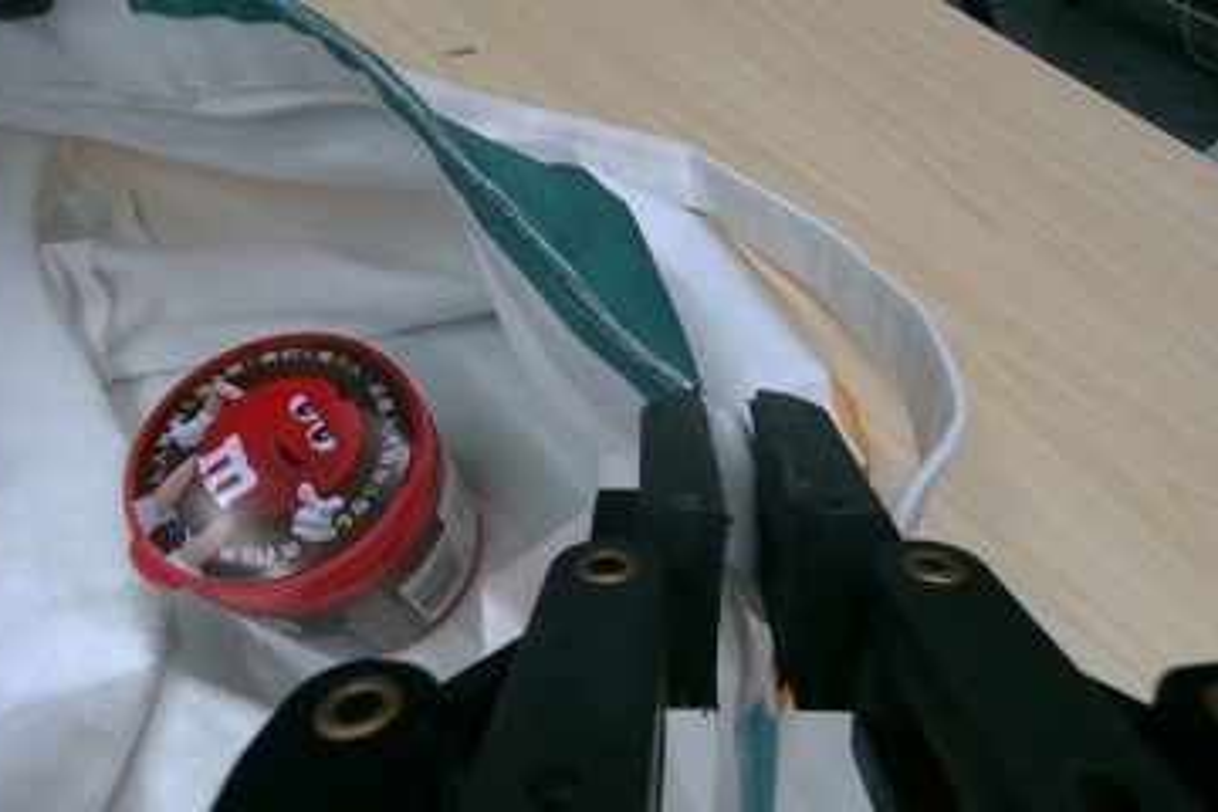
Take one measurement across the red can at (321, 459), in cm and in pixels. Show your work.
Physical size ≈ 6.6 cm
Edges: (256, 622), (368, 346)
Apparent size = sqrt((368 - 256)^2 + (622 - 346)^2) = 298 px
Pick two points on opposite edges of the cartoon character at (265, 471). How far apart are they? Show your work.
Physical size ≈ 3.8 cm
Edges: (168, 480), (350, 465)
Apparent size = sqrt((350 - 168)^2 + (480 - 465)^2) = 183 px
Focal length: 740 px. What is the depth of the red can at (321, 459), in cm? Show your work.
Distance from the camera = focal length * physical size / apparent size = 740 * 6.6 / 298 = 16.4 cm
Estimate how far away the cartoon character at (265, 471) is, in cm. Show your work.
Distance from the camera = focal length * physical size / apparent size = 740 * 3.8 / 183 = 15.4 cm
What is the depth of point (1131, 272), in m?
0.30
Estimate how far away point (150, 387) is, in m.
0.25
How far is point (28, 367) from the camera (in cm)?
22.5
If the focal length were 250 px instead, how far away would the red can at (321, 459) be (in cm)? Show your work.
Distance from the camera = focal length * physical size / apparent size = 250 * 6.6 / 298 = 5.5 cm
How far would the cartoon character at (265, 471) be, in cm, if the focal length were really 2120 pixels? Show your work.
Distance from the camera = focal length * physical size / apparent size = 2120 * 3.8 / 183 = 44.0 cm
